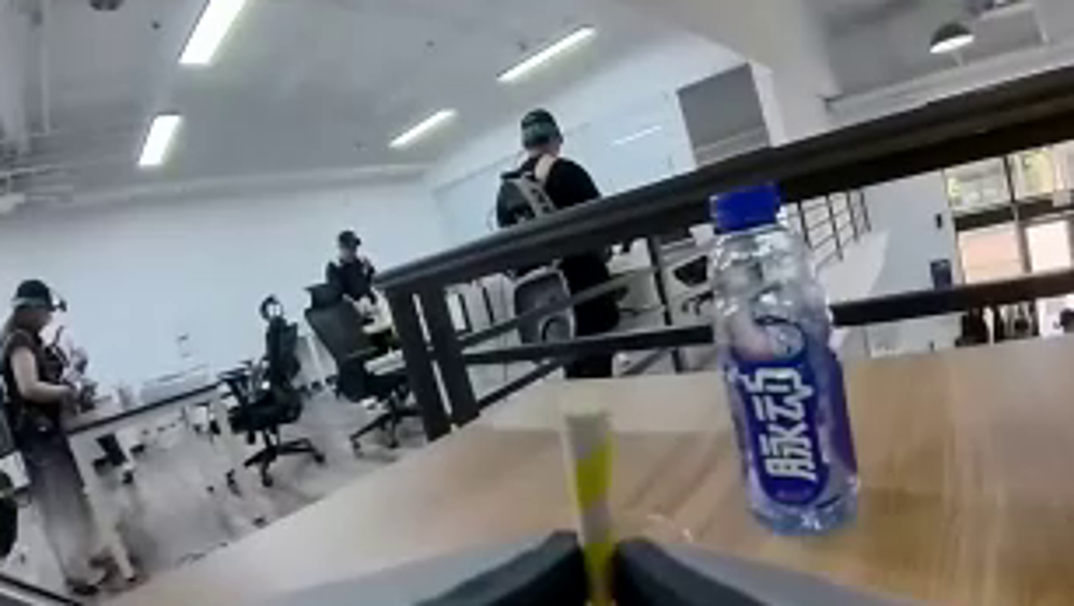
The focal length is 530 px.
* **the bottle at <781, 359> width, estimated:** 0.07 m
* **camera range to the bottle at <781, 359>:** 0.28 m
